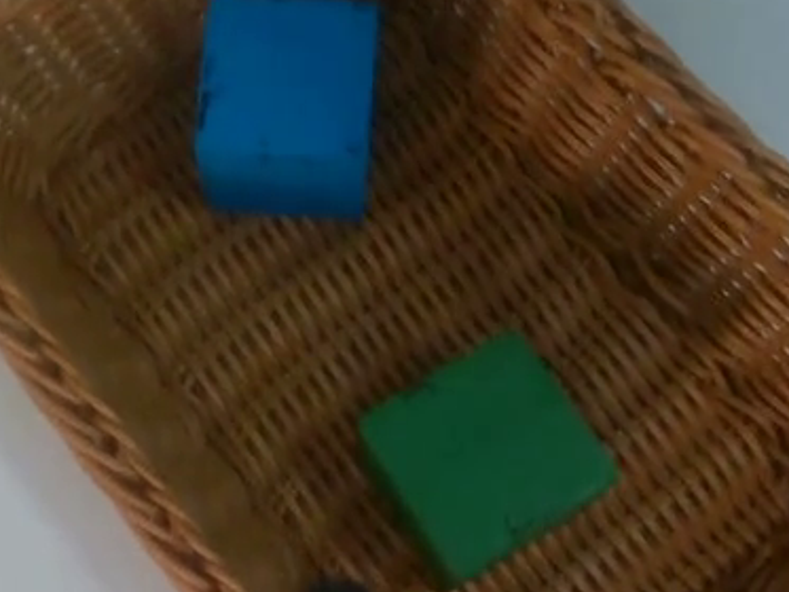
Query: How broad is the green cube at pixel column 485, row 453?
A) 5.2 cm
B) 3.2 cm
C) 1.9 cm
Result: A)
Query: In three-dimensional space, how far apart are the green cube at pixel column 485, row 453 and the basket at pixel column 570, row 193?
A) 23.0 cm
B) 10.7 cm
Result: B)
